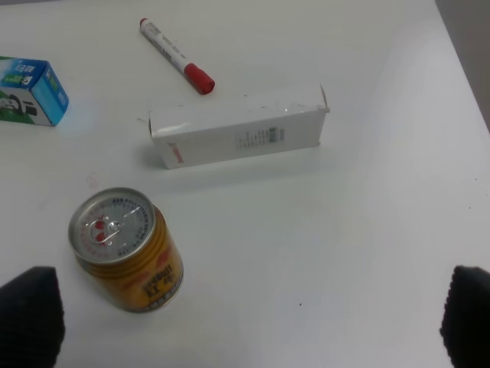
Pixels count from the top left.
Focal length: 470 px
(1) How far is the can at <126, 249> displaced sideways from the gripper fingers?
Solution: Left by 7.7cm.
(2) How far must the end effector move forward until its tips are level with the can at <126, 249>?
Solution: 17.2cm.
